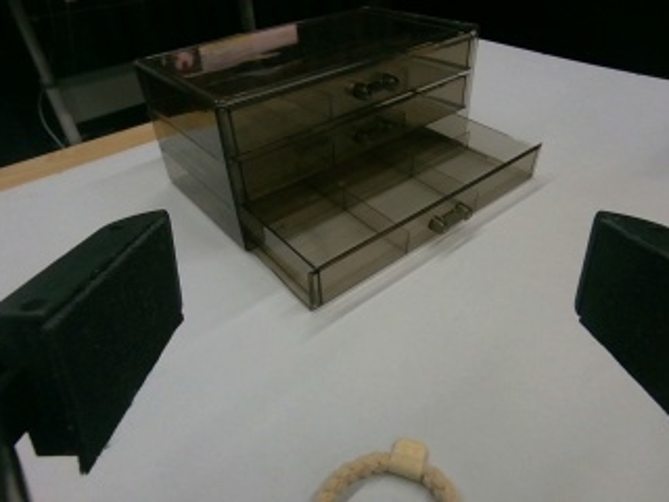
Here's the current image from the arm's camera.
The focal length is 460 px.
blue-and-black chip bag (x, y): not in frame
the box at (323, 116) depth estimate: 30.2 cm
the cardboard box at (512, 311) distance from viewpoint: not in frame
